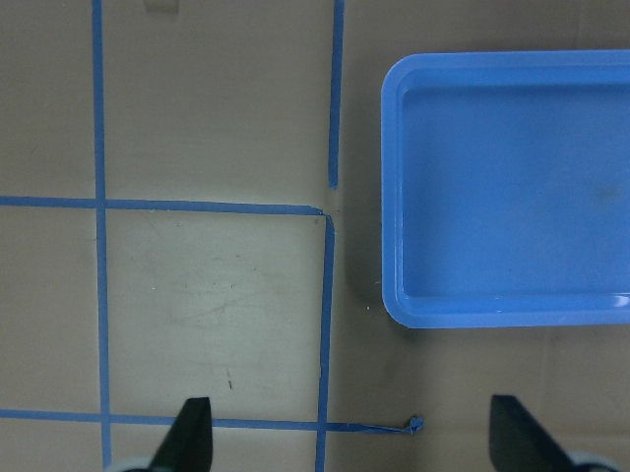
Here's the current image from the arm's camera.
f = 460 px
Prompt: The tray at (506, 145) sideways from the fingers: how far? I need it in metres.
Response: 0.178 metres right

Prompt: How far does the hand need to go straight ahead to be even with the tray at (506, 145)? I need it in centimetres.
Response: 32.3 centimetres

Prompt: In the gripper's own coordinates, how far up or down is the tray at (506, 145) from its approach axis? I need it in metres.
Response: 0.117 metres up

